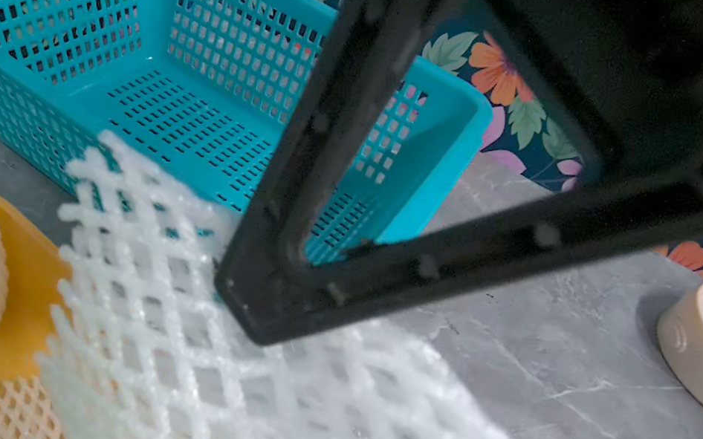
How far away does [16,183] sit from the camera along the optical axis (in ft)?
1.14

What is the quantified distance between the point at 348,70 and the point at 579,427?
38.5 centimetres

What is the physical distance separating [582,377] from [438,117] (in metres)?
0.22

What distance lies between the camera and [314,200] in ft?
0.25

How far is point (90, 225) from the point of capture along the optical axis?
9.5 cm

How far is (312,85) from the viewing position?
7.4 centimetres

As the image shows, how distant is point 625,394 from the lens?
428mm

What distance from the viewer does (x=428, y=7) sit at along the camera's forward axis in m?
0.07

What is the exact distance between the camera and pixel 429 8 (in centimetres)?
7.5

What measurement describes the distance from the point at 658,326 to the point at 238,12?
45.8cm

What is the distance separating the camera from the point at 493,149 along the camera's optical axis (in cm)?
67.6

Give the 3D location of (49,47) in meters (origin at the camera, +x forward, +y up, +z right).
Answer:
(0.401, 0.137, -0.254)

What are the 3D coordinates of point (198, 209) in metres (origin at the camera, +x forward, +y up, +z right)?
(0.087, 0.002, -0.028)

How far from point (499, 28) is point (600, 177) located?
0.02 metres

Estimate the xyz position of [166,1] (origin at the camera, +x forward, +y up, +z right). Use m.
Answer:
(0.489, 0.194, -0.180)

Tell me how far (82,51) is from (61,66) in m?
0.03

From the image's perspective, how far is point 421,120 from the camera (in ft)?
1.45

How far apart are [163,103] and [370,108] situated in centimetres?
44.2
